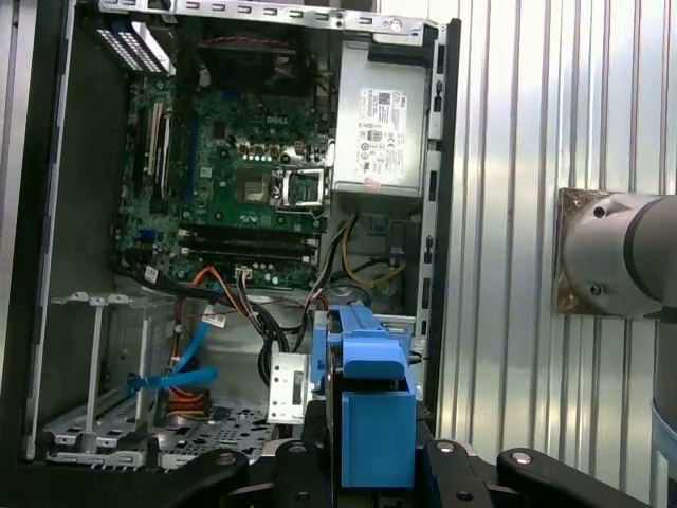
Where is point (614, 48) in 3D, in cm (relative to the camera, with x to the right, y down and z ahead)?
(36.6, -27.7, 54.6)

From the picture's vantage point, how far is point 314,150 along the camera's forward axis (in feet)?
1.657

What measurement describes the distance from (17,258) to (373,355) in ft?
1.160

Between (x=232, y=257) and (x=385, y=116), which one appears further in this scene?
(x=232, y=257)

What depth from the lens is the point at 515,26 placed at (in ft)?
1.784

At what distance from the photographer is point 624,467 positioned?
1.731 ft

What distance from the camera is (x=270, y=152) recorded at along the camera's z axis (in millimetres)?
504

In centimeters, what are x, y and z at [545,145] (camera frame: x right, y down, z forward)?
(27.1, -14.7, 53.9)

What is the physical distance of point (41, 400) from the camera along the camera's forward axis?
35.3cm

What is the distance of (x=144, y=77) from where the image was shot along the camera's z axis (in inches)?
19.89

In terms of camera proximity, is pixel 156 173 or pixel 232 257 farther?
pixel 232 257

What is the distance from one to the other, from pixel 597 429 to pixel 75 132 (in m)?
0.676

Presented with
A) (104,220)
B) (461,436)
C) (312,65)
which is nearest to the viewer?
(312,65)

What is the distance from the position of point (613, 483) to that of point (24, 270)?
2.276 ft

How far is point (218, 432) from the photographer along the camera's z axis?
0.430 meters

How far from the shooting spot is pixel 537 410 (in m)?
0.528

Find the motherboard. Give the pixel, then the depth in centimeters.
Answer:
(244, 159), 50.6 centimeters

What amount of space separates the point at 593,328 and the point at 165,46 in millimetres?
601
